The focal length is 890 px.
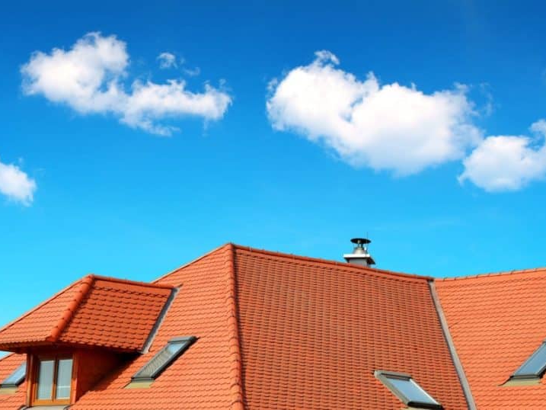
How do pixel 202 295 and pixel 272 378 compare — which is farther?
pixel 202 295

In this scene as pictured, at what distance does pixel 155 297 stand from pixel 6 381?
5111 mm

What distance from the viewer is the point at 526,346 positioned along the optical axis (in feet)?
76.6

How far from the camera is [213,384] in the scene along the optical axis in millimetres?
19708

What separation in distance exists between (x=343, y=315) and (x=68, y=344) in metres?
7.38

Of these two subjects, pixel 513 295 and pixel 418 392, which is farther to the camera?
pixel 513 295

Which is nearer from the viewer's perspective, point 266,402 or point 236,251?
point 266,402

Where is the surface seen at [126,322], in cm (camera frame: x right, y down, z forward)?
(-385, 310, 2320)

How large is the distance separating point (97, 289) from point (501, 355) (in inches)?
427

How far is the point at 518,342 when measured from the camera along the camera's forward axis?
23666 mm

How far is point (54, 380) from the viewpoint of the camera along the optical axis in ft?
73.1

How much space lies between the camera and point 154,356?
22.1m

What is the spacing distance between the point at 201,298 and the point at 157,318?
134cm

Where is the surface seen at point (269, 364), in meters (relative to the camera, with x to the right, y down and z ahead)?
(-0.09, 3.73, 20.74)

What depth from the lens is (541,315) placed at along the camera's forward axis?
80.2 feet

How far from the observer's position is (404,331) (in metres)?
24.6

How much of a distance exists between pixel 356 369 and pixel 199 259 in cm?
637

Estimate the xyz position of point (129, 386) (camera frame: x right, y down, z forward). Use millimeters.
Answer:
(-3467, 4379, 21243)

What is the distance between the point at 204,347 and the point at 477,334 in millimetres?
8118

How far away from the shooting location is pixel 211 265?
988 inches

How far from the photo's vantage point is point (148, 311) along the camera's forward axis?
23.9m
